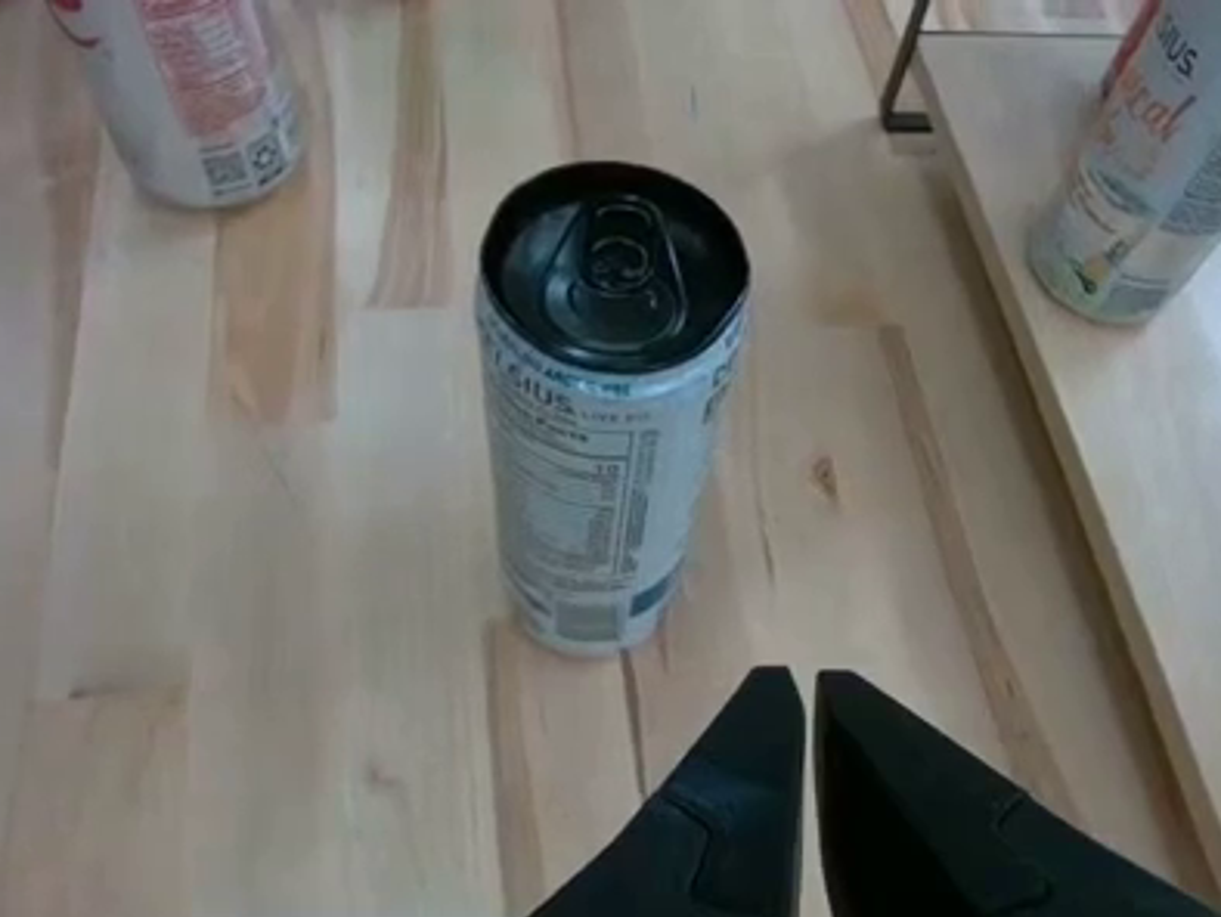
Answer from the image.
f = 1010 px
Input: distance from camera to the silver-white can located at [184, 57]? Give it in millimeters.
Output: 327 millimetres
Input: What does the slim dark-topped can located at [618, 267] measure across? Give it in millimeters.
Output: 52 millimetres
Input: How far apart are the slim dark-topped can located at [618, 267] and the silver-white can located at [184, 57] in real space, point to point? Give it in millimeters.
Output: 226 millimetres
